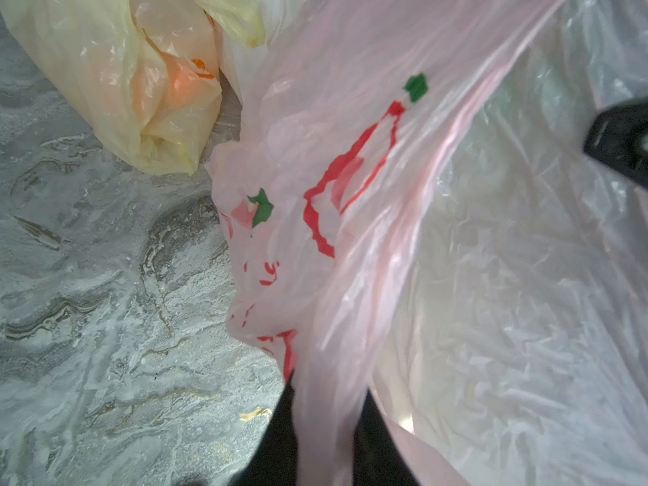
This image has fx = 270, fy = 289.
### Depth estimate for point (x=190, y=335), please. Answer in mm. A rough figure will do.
298 millimeters

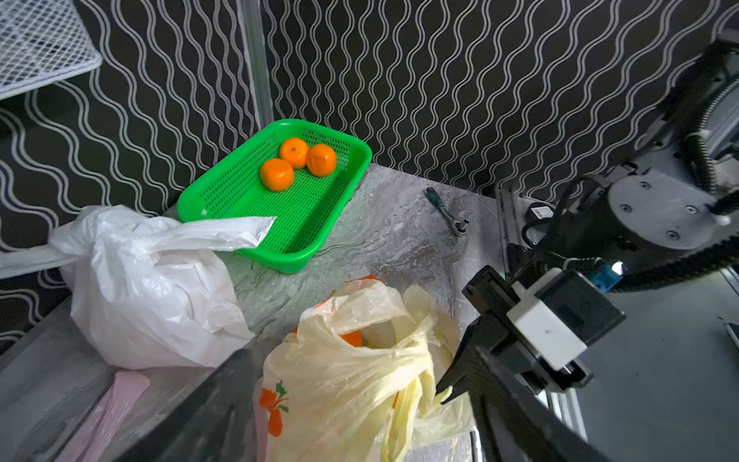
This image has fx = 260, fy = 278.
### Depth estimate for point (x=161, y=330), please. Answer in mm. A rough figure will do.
283 millimeters

